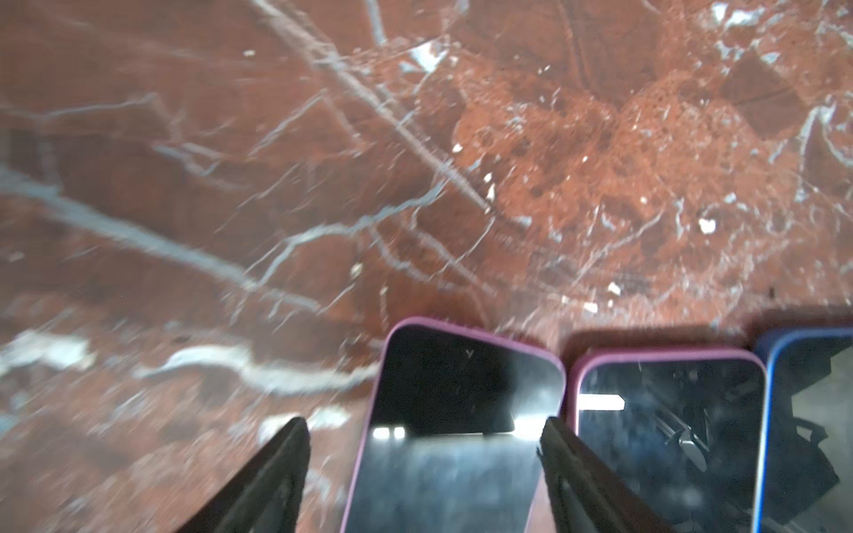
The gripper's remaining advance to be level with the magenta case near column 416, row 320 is 3.2 centimeters.
